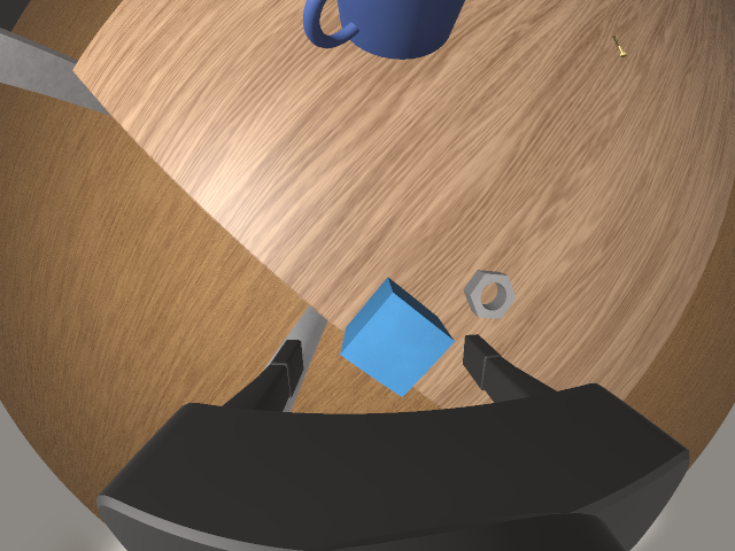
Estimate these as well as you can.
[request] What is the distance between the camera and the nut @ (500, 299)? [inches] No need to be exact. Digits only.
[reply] 8
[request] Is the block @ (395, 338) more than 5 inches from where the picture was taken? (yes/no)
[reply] yes
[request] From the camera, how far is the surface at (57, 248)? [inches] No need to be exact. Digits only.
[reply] 42
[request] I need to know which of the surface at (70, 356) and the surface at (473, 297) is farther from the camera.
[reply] surface at (70, 356)
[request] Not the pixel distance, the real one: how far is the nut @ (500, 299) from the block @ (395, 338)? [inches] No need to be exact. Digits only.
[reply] 4
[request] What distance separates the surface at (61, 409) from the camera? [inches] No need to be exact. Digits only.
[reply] 51
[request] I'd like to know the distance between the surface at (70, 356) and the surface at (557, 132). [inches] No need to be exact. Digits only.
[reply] 93
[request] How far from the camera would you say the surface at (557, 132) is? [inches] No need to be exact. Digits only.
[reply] 8
